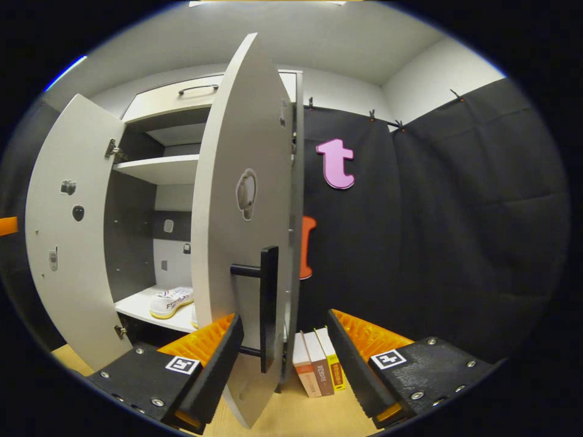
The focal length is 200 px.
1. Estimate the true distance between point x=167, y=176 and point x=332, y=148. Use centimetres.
Roughly 90.7 cm.
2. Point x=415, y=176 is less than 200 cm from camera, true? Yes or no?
Yes
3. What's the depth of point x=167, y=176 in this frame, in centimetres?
Maybe 52.2 cm.
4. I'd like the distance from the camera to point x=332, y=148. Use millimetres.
About 1074 mm.
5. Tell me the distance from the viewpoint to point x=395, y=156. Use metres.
1.120 m, roughly.
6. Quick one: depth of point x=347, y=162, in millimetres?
Approximately 1077 mm.
